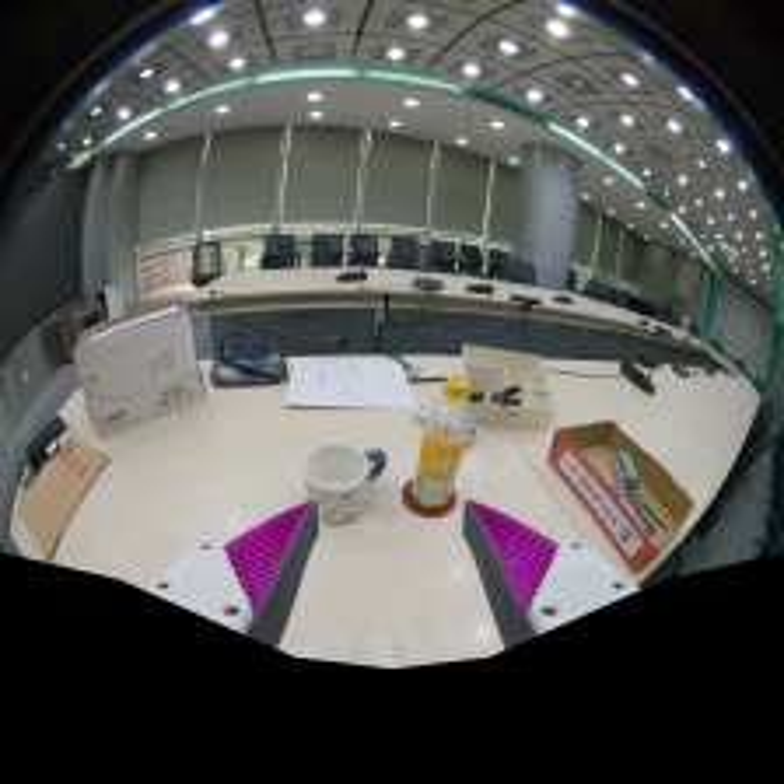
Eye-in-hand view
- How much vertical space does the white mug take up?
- 8.4 cm
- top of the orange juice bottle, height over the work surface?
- 21.3 cm
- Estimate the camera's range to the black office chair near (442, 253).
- 529.4 cm
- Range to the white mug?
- 46.6 cm
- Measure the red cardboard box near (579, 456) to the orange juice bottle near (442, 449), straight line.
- 30.3 cm
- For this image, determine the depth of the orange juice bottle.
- 38.2 cm
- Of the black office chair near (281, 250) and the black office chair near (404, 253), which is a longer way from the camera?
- the black office chair near (404, 253)
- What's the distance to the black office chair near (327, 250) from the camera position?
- 431.6 cm
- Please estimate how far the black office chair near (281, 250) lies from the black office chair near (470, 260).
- 367.4 cm
